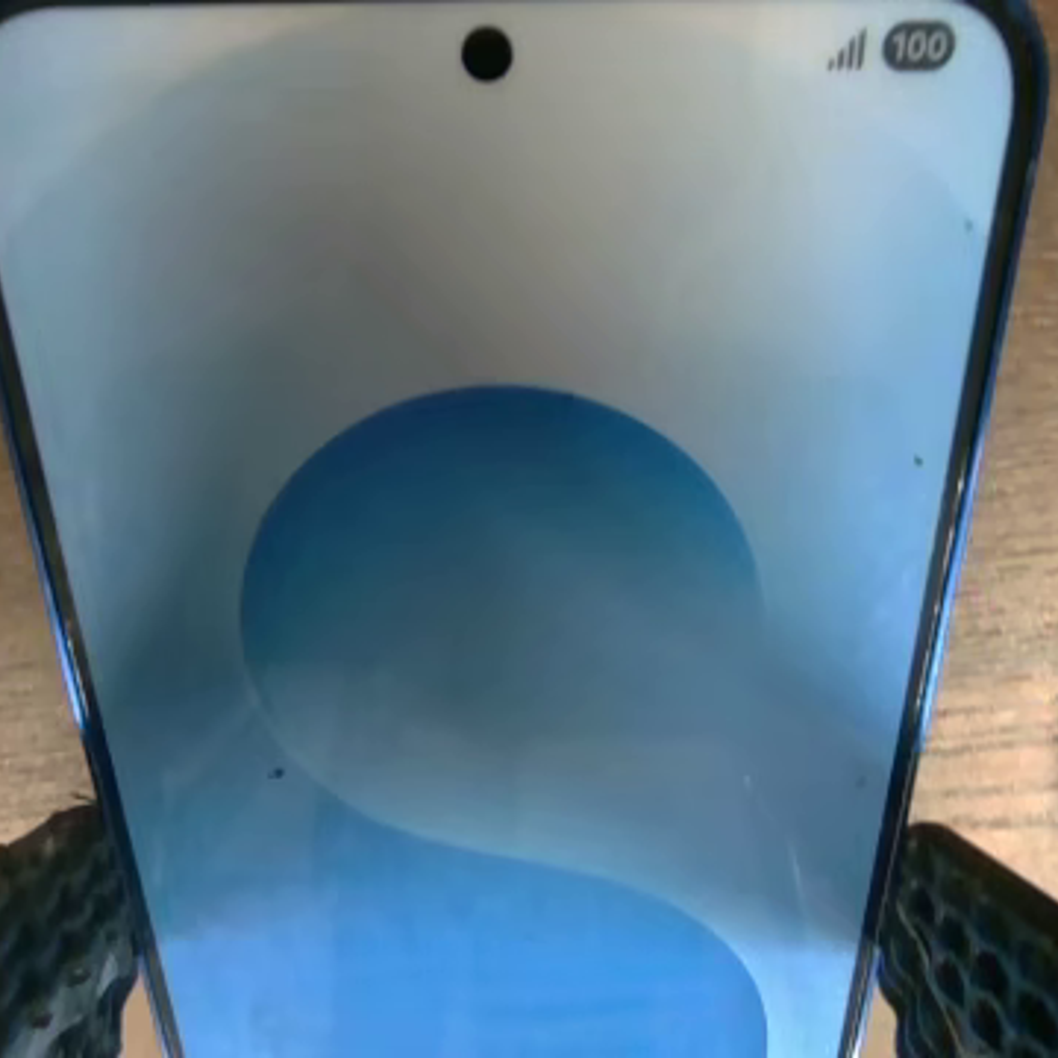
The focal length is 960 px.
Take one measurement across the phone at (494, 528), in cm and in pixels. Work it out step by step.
Actual span ≈ 7.6 cm
Edge pixels: (33, 528), (962, 528)
Apparent span = 962 - 33 = 929 px
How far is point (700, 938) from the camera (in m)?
0.095
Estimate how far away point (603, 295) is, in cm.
7.0
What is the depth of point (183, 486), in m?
0.075
